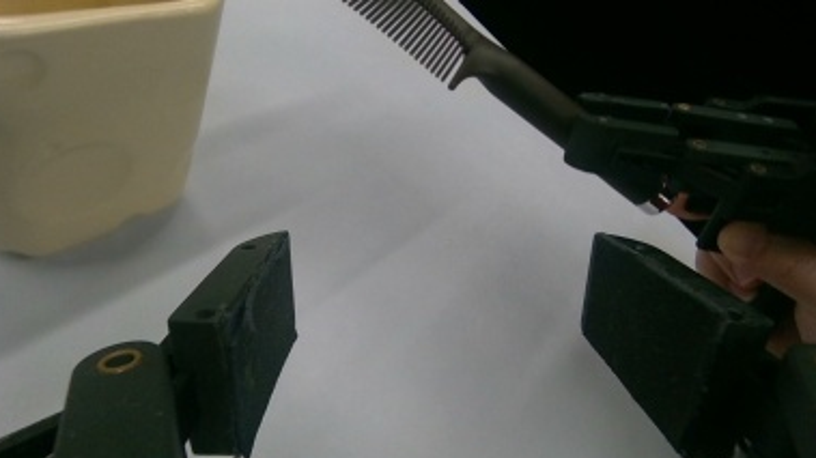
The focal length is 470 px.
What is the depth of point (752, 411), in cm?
7.0
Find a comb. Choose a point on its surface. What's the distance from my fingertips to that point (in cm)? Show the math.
Where the fingertips would meet: at (433, 266), depth: about 11.2 cm
Comb: at (457, 52), depth: about 19.4 cm
Forward = object depth - fingertip depth = 19.4 - 11.2 = 8.2 cm
Right of the fingertips: about 1.7 cm
Down from the fingertips: about -8.8 cm
Total distance = sqrt(forward^2 + right^2 + down^2) = sqrt(8.2^2 + 1.7^2 + (-8.8)^2) = 12.1 cm
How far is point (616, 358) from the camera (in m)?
0.094
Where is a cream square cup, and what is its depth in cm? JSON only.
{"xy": [74, 76], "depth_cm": 12.0}
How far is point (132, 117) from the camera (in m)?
0.147
